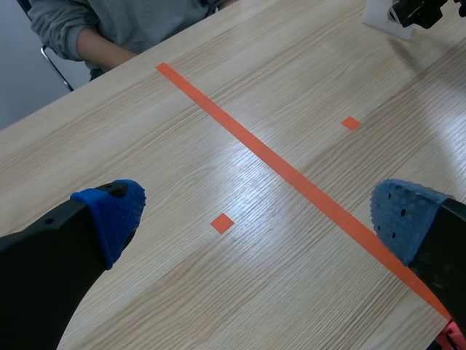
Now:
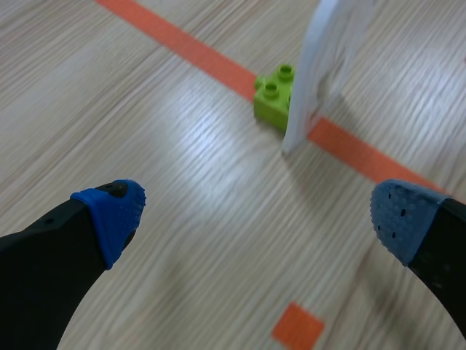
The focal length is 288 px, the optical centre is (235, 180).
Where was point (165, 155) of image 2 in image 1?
[190, 137]
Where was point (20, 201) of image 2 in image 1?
[125, 148]
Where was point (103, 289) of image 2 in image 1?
[152, 184]
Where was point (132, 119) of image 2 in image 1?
[180, 121]
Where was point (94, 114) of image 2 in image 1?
[164, 117]
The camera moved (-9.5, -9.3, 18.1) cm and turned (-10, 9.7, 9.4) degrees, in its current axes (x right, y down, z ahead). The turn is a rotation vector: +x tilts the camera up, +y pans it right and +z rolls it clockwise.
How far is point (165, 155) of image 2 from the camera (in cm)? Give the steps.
Same point in image 1: (190, 137)
Lens distortion: small
Corrected for the turn = (190, 137) rotated by (10, -9.7, -9.4) degrees = (124, 94)
Shift in y = 94 - 155 = -61 px
Pixels from centre = 94 - 180 = -86 px
Depth = (focal length * move down - pixels from centre * move ahead) / shift = (288 * (-9.3) - (-86) * 18.1) / (-61) = (-2678.4 - (-1556.6)) / (-61) = -1121.8 / (-61) = 18.4 cm
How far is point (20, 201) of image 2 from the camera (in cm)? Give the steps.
Same point in image 1: (125, 148)
Lens distortion: small
Corrected for the turn = (125, 148) rotated by (10, -9.7, -9.4) degrees = (51, 116)
Shift in y = 116 - 201 = -85 px
Pixels from centre = 116 - 180 = -64 px
Depth = (focal length * move down - pixels from centre * move ahead) / shift = (288 * (-9.3) - (-64) * 18.1) / (-85) = (-2678.4 - (-1158.4)) / (-85) = -1520 / (-85) = 17.9 cm
